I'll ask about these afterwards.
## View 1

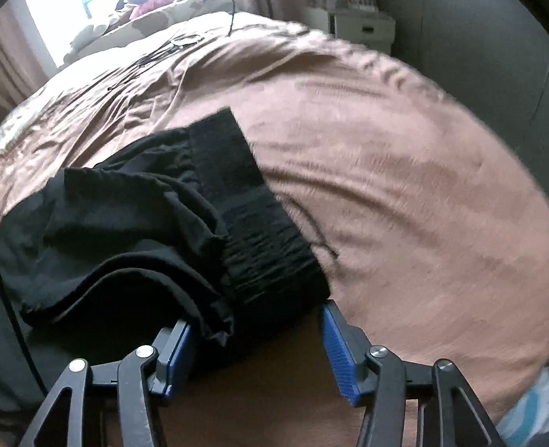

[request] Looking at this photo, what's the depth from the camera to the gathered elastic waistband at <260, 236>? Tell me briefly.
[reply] Its depth is about 5.1in.
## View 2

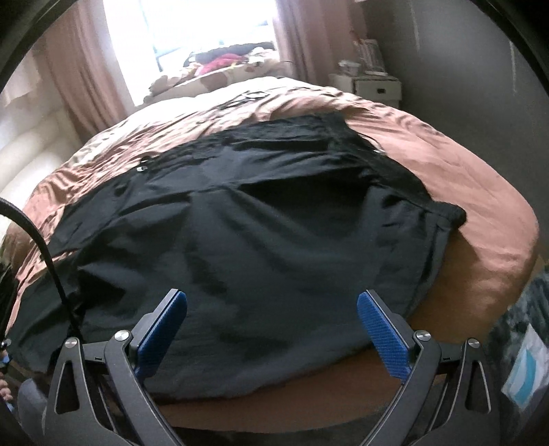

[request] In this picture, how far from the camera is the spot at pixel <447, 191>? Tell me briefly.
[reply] Its depth is about 7.8in.
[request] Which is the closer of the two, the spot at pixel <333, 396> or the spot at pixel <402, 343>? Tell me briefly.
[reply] The spot at pixel <402, 343> is closest.
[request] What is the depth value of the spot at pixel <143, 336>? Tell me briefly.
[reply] I'd estimate 2.6in.
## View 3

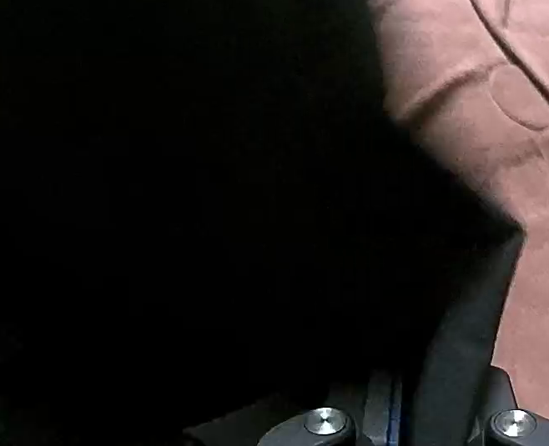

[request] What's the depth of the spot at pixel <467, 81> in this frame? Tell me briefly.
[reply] Maybe 10.5in.
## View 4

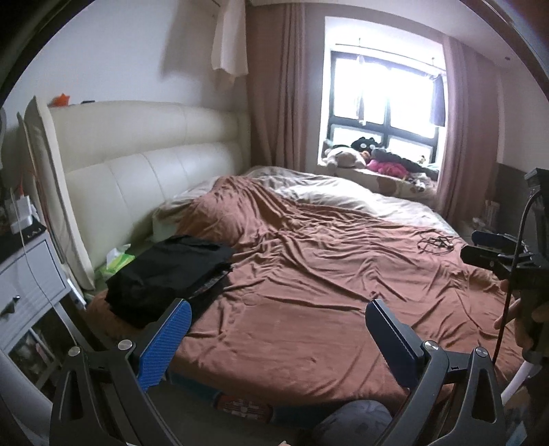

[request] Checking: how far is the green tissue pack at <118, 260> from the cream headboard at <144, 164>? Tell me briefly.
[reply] Close to 17.6in.
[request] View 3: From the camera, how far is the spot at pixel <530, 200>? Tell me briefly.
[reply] 9.8in.
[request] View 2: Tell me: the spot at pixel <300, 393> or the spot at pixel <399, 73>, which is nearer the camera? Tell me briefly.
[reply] The spot at pixel <300, 393>, I think.
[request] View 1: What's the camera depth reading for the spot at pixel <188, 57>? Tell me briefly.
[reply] About 14.2in.
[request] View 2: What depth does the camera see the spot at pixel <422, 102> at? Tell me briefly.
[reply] About 39.6in.
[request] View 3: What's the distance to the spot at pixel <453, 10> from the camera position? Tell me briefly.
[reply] I'd say 11.4in.
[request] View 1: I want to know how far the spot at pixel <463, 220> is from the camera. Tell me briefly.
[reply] The depth is 6.3in.
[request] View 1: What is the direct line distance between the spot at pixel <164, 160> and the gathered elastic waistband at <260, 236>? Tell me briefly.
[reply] Approximately 4.1in.
